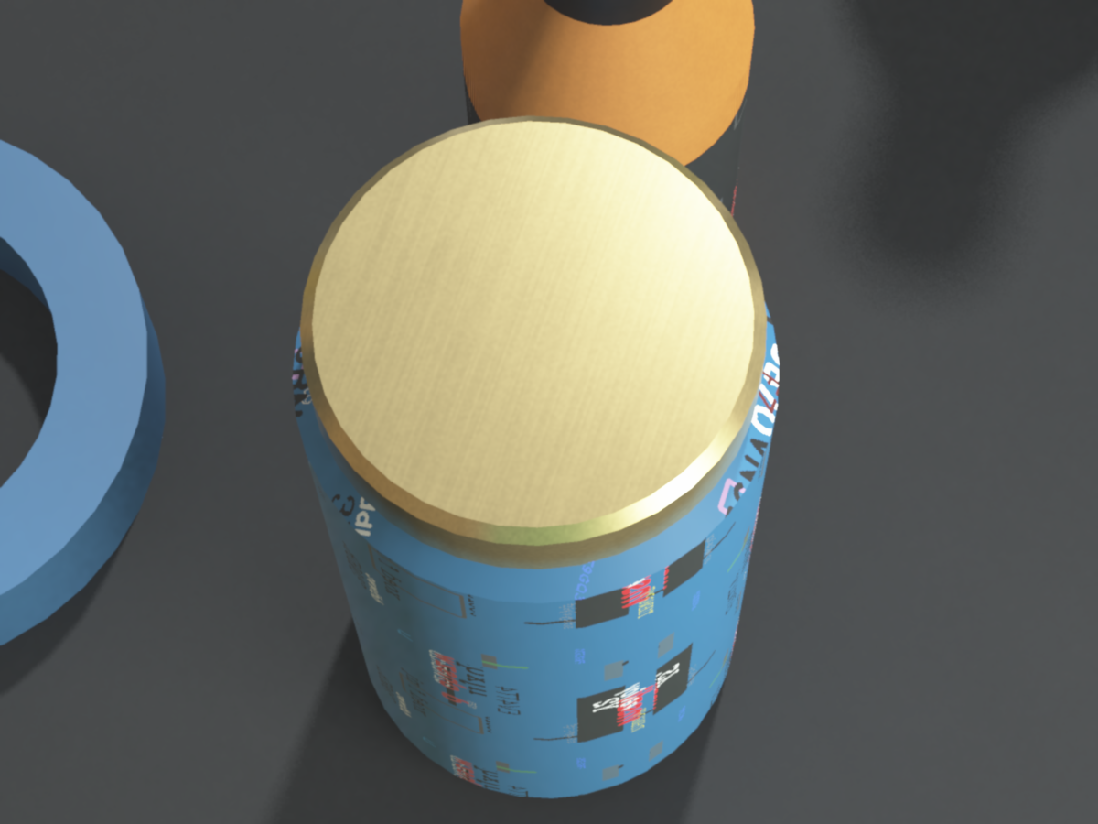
Input: What's the camera's distance to the jar located at x=539, y=445? Answer in millimeters. A rough figure will do.
Output: 377
Input: So how far away from us is pixel x=675, y=653 in this picture? Answer in millimeters. A rough figure will do.
Output: 442
Input: Of pixel x=694, y=686 and pixel x=745, y=328, which lies nearer to the camera?
Output: pixel x=745, y=328
Input: Need to know the nearer one: pixel x=581, y=285 or pixel x=288, y=740.
Output: pixel x=581, y=285
